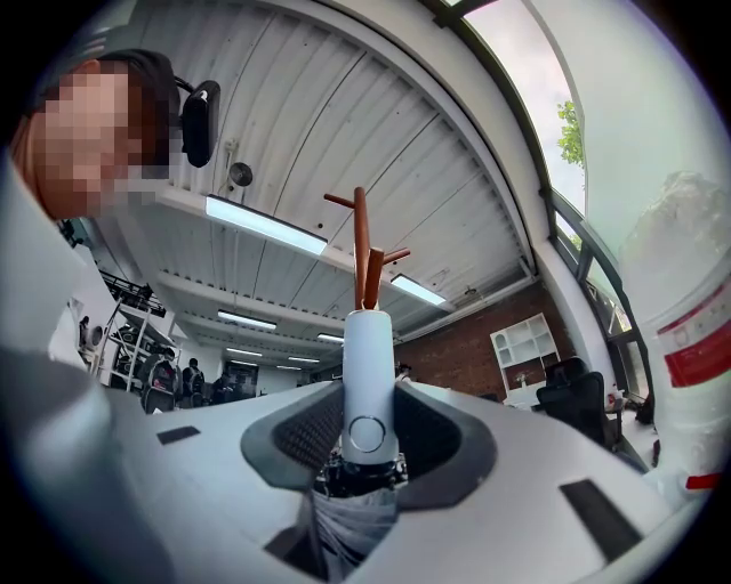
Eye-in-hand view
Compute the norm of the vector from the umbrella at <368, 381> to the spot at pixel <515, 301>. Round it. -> Approx. 383 cm.
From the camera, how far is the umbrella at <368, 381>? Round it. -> Approx. 9 cm.
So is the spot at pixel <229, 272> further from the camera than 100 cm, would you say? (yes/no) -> Yes.
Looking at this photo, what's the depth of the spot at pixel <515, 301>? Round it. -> Approx. 273 cm.
